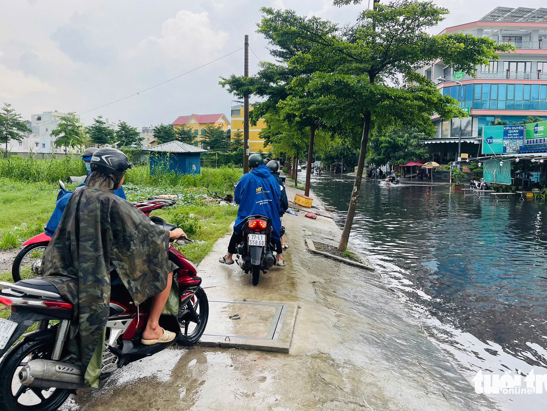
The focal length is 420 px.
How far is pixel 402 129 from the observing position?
49.4m

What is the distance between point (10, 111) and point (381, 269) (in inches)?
1902

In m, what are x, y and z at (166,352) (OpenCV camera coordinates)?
(-0.99, 1.36, 3.89)

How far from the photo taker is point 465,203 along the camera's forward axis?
24.2m

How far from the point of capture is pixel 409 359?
4.71 meters

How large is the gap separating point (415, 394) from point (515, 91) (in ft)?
177

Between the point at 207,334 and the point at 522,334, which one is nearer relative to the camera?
the point at 207,334

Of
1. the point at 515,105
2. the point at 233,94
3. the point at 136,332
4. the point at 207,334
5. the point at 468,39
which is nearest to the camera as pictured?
the point at 136,332

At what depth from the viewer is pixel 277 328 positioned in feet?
14.4

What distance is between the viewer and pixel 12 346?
393 centimetres

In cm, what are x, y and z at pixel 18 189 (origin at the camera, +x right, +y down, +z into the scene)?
(-920, -57, 1511)

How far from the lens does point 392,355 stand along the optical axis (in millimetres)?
4709

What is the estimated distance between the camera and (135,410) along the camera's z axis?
117 inches

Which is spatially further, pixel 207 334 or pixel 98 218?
pixel 207 334

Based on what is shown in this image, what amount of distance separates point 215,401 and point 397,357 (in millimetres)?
2399

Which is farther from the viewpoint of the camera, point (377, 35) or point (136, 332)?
point (377, 35)

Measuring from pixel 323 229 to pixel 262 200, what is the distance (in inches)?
330

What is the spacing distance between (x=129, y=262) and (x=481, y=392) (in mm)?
3830

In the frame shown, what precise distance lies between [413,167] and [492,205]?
105ft

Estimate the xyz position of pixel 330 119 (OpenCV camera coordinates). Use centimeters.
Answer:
(134, -201, 984)

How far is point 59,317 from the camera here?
2604 millimetres

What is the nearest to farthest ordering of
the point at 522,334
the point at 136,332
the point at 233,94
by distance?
1. the point at 136,332
2. the point at 522,334
3. the point at 233,94

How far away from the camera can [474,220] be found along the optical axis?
1749cm
